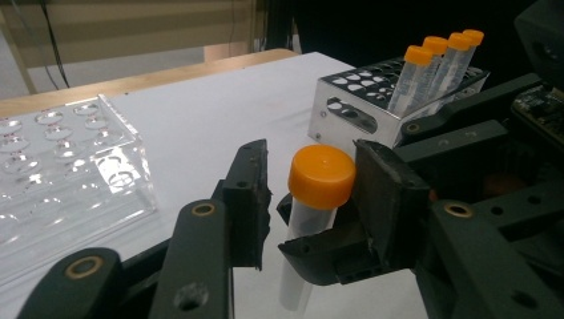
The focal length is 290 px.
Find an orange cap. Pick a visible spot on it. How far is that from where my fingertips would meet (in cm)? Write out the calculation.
Where the fingertips would meet: pixel (307, 164), depth ≈ 11.2 cm
Orange cap: pixel (323, 169), depth ≈ 9.2 cm
Ahead = object depth − fingertip depth = 9.2 − 11.2 = -2.0 cm
Right of the fingertips ≈ 0.4 cm
Down from the fingertips ≈ 0.1 cm
Total distance = √(ahead² + right² + down²) = √((-2.0)² + 0.4² + 0.1²) = 2.0 cm
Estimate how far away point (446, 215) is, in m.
0.06
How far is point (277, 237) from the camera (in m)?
0.23
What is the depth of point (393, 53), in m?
1.10
